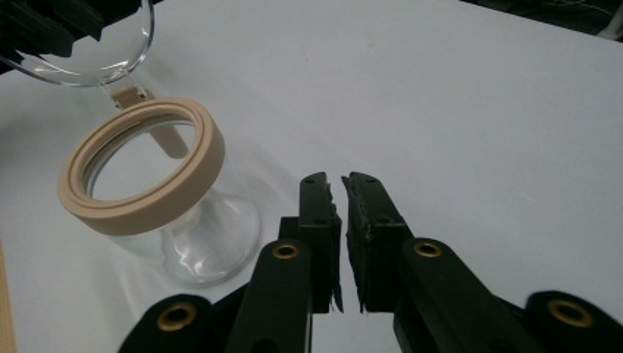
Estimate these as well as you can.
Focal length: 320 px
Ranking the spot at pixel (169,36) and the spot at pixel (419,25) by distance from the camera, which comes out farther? spot at pixel (169,36)
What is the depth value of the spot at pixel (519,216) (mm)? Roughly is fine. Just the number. 204
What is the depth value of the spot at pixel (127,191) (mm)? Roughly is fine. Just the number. 269
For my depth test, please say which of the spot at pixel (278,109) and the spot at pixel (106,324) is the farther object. spot at pixel (278,109)
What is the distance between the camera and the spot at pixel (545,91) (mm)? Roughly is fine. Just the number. 266
